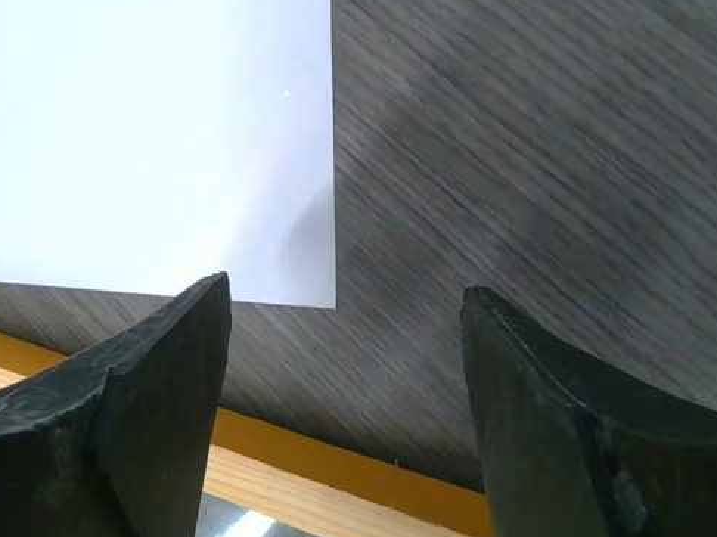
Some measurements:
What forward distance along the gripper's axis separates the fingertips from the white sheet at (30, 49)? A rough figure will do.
3 inches
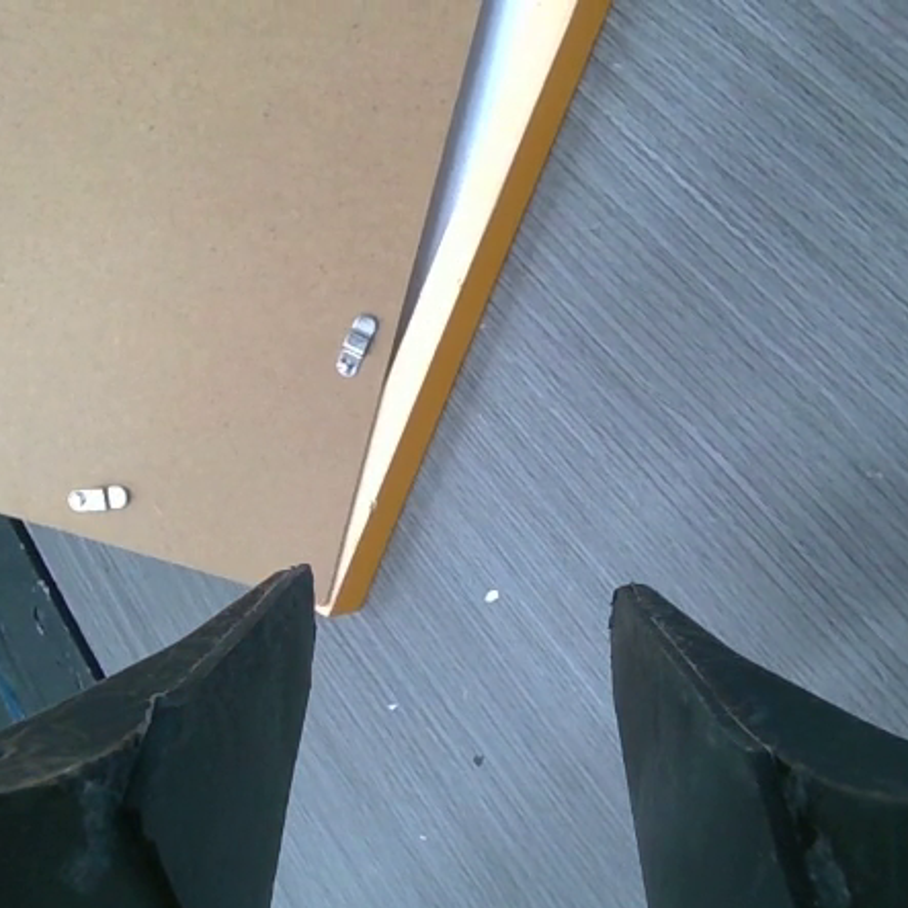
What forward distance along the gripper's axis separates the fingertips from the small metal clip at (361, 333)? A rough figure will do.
6 inches
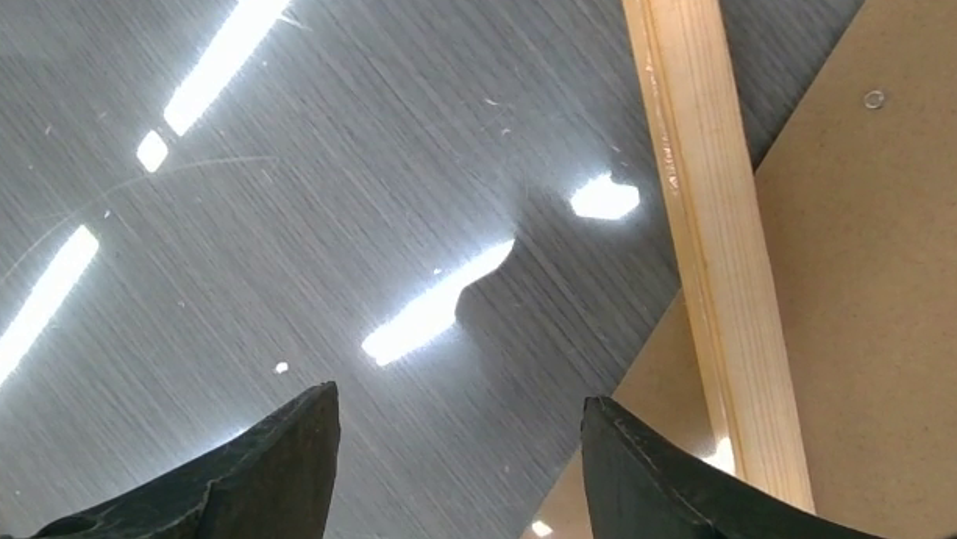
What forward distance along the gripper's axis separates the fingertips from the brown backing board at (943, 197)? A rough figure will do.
2 inches
